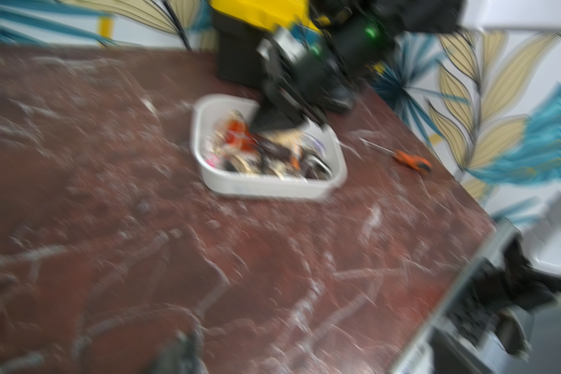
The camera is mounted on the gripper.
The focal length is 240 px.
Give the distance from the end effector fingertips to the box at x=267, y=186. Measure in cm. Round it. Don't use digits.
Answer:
Thirty centimetres.
